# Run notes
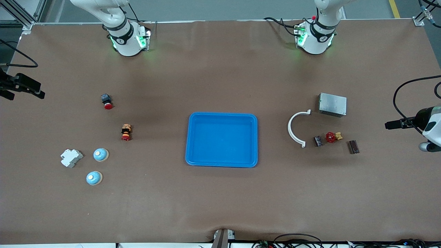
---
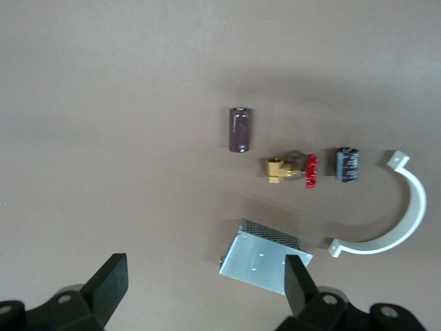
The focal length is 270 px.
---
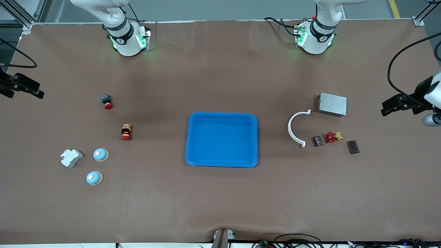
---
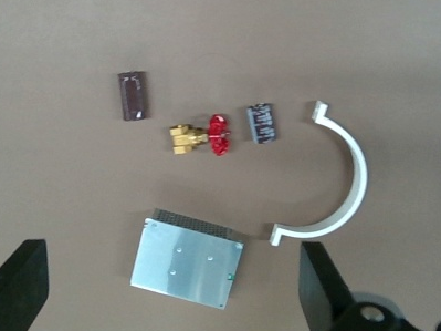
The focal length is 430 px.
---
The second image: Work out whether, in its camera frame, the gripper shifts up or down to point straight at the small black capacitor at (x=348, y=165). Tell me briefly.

Should be up.

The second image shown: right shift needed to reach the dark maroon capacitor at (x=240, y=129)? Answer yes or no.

yes

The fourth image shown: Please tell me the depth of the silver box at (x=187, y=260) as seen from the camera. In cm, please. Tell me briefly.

Around 55.5 centimeters.

